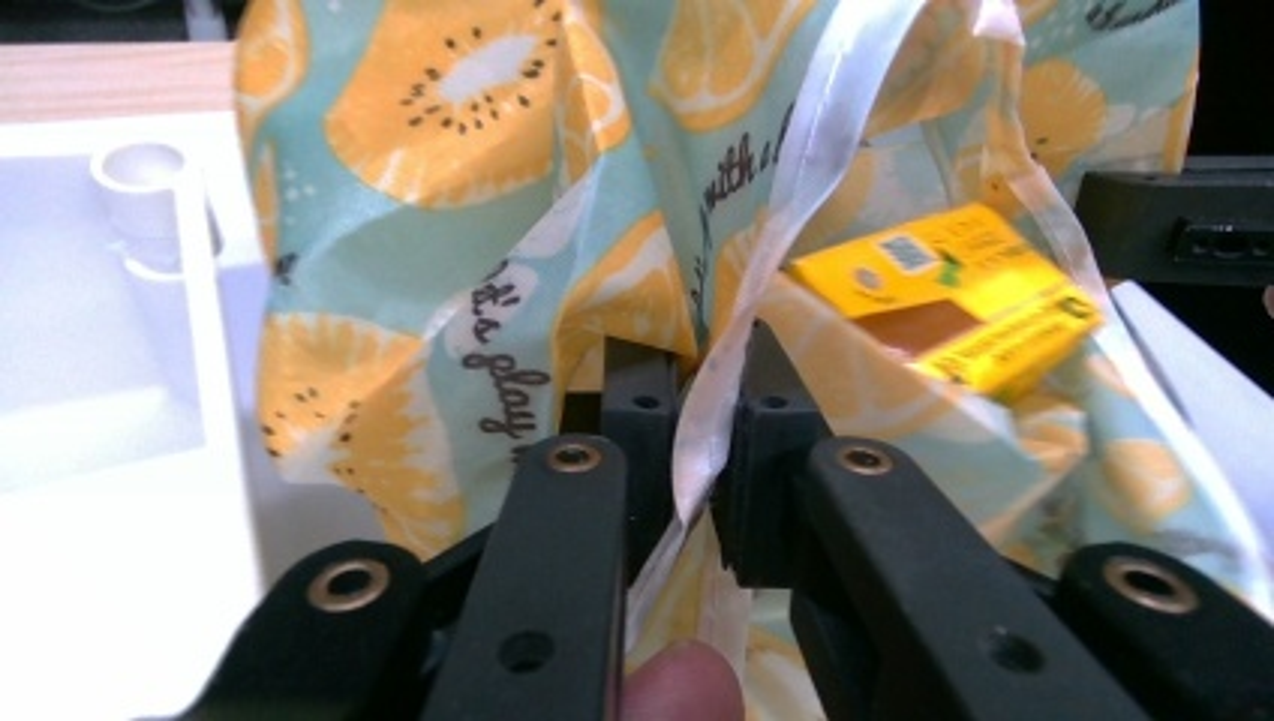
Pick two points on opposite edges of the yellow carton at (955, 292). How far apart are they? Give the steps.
Actual span ≈ 3.8 cm
Edges: (879, 232), (1051, 368)
Apparent span = √((1051 - 879)² + (368 - 232)²) = 219 px
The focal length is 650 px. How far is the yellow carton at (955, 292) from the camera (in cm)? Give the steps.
Depth = focal length × actual span / apparent span = 650 × 3.8 / 219 = 11.3 cm
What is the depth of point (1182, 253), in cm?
15.5
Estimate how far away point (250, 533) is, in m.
0.100
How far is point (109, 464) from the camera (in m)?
0.175
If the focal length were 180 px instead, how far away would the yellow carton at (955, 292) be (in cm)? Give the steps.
Depth = focal length × actual span / apparent span = 180 × 3.8 / 219 = 3.1 cm
